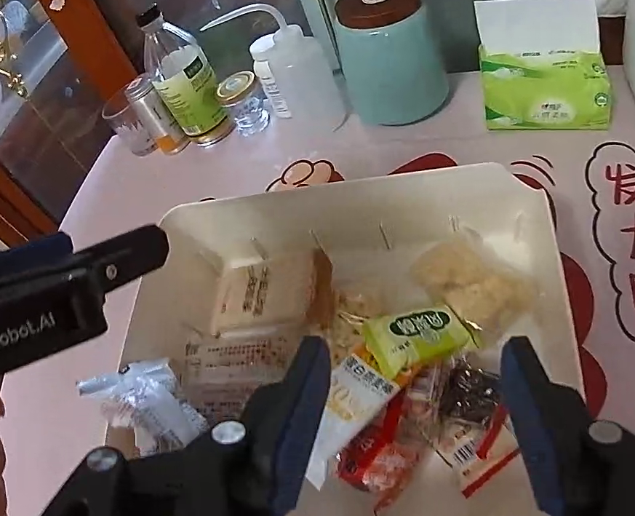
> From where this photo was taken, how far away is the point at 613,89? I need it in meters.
Approx. 0.390 meters.
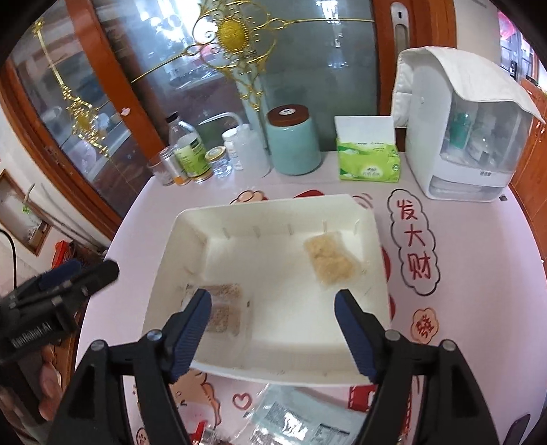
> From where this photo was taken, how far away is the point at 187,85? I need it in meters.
Approx. 0.418 meters.
